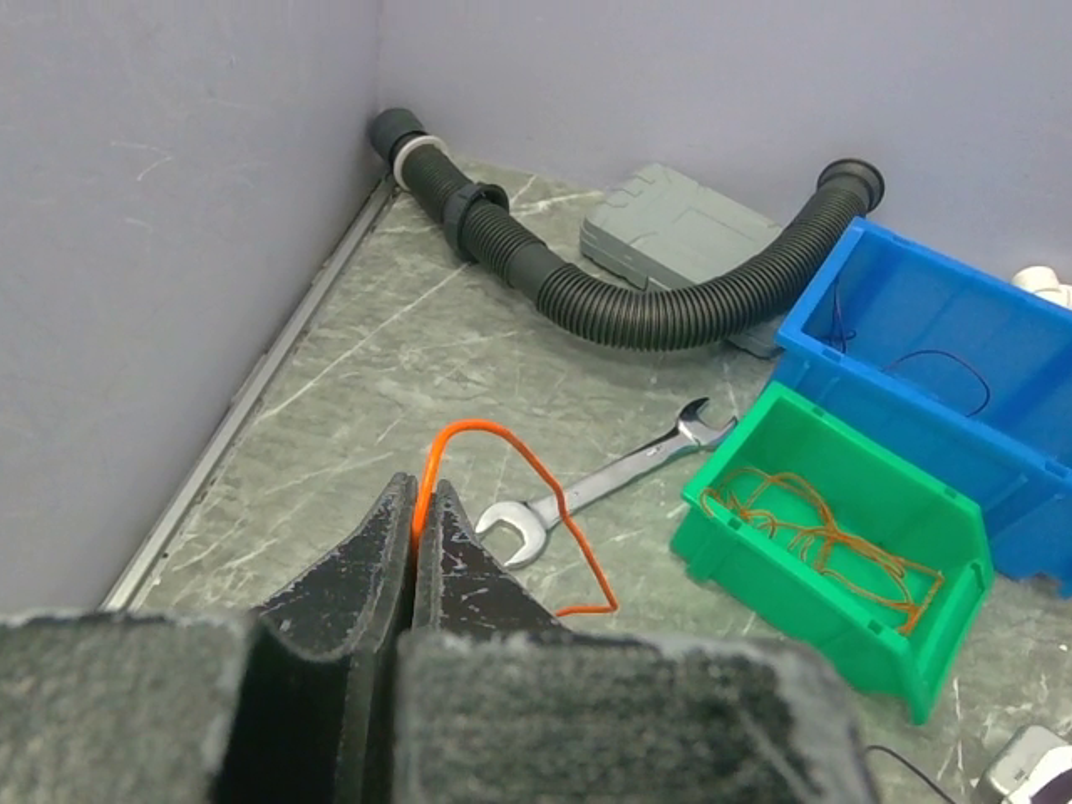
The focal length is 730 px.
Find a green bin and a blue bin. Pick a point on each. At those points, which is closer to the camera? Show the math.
Green bin: at (900, 510), depth ≈ 46.6 cm
Blue bin: at (974, 376), depth ≈ 54.9 cm
Compare the depths: 46.6 < 54.9
Closer to the camera: green bin
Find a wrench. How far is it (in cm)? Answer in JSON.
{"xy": [530, 518], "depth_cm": 49.7}
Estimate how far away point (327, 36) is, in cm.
58.3
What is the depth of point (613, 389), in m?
0.57
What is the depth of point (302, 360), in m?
0.58
